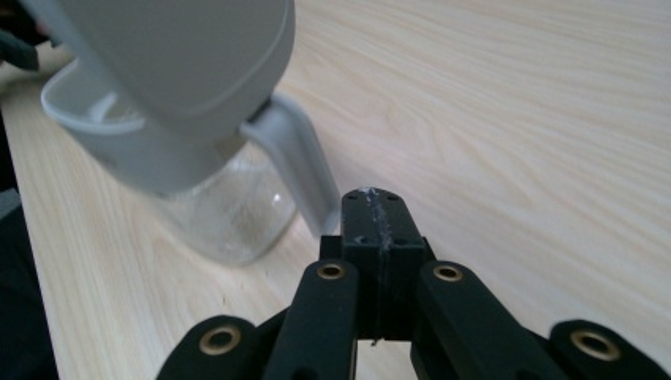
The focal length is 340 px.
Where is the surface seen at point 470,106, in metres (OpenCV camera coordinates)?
(0.096, -0.059, 0.241)

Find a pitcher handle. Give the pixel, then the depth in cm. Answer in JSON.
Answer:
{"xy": [296, 162], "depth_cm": 13.3}

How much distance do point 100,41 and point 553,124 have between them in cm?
23.9

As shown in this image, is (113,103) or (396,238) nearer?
(396,238)

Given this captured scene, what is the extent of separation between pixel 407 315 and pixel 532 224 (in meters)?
0.13

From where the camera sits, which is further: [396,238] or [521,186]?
[521,186]

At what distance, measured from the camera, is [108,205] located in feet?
0.81

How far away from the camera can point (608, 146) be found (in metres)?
0.20

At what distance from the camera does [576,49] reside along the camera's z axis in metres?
0.26

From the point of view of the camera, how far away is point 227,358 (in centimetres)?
5.3

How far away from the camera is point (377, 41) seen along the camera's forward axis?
316 millimetres

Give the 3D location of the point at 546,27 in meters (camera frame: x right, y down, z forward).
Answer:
(0.177, -0.136, 0.284)

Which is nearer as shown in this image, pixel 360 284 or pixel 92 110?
pixel 360 284

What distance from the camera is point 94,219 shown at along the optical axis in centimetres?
23.9

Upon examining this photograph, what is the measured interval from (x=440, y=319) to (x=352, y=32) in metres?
0.33

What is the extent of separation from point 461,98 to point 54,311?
11.54 inches

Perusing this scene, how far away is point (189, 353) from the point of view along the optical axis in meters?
0.05

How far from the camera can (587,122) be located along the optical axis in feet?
0.70

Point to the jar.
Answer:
(217,209)
